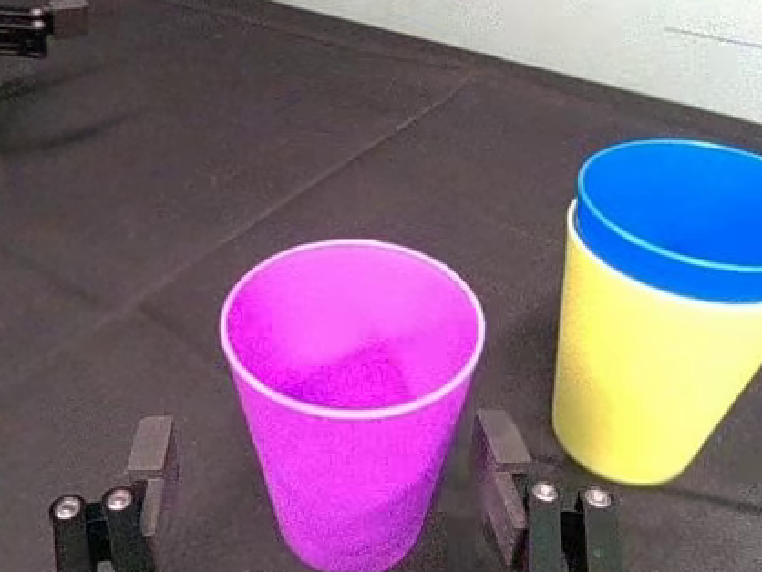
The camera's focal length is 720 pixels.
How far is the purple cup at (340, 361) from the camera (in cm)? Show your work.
Real span ≈ 8.9 cm
Edge pixels: (283, 534), (381, 242)
Apparent span = √((381 − 283)² + (534 − 242)²) = 308 px
Distance = focal length × real span / apparent span = 720 × 8.9 / 308 = 20.8 cm
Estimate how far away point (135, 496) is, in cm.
15.8
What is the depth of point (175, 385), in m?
0.271
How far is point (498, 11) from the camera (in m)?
0.774
